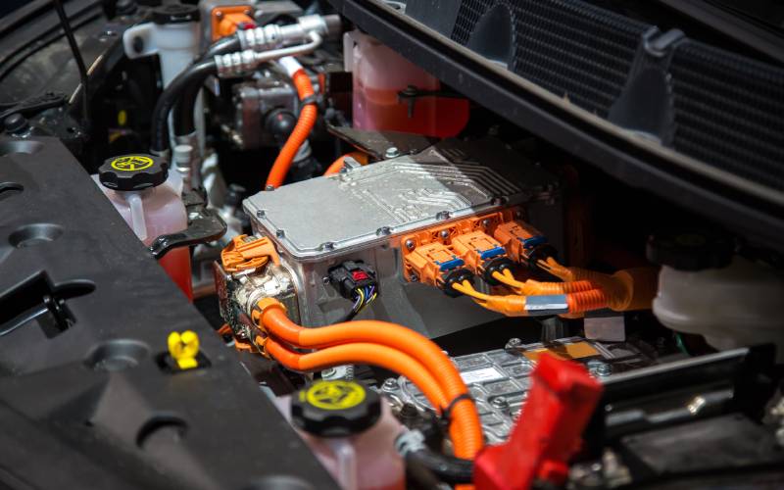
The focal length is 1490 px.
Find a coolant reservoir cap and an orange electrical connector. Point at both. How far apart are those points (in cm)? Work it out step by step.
Coolant reservoir cap: pixel (335, 408), depth ≈ 107.8 cm
Orange electrical connector: pixel (436, 267), depth ≈ 131.2 cm
Gap in the image plane ≈ 12.7 cm
Depth gap = 131.2 - 107.8 = 23.4 cm
Total distance = sqrt(gap in the image plane^2 + depth gap^2) = sqrt(12.7^2 + 23.4^2) = 26.6 cm
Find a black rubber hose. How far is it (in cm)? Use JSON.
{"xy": [194, 90], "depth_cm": 169.7}
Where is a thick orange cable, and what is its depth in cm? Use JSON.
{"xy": [398, 342], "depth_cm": 120.9}
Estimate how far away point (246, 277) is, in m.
1.35
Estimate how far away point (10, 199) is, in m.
1.34
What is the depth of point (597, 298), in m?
1.28
